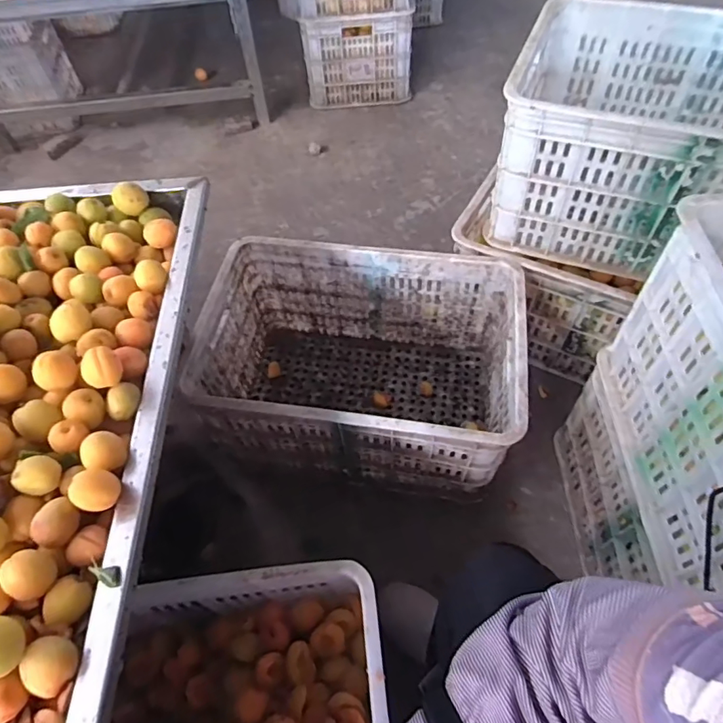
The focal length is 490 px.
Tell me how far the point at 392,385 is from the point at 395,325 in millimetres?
128

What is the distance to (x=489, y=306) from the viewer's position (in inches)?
37.64

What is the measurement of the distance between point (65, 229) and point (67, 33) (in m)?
2.059

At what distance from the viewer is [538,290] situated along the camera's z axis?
0.909 m

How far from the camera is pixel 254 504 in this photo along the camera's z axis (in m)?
0.926

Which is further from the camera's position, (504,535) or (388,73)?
(388,73)

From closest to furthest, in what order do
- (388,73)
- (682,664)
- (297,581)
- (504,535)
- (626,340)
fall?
(682,664) → (297,581) → (626,340) → (504,535) → (388,73)

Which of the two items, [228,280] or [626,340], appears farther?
[228,280]

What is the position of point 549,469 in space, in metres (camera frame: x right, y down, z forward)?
(0.352, 0.202, 0.923)

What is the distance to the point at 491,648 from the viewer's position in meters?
0.337

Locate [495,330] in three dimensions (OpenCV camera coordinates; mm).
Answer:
(268, -62, 989)

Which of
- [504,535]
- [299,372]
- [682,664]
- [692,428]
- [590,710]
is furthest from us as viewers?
[299,372]

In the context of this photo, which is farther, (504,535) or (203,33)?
(203,33)

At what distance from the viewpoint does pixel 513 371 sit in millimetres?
763

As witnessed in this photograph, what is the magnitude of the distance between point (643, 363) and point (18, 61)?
1904 millimetres

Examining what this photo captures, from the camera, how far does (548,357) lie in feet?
3.391

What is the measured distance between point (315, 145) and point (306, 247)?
775 mm

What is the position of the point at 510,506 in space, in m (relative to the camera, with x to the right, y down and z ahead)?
(0.268, 0.261, 0.890)

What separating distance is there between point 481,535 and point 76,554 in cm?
66.6

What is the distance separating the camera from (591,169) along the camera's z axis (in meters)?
0.734

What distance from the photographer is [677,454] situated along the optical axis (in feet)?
1.861

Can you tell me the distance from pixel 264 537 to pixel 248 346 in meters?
0.371

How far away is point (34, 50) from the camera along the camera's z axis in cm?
152.6
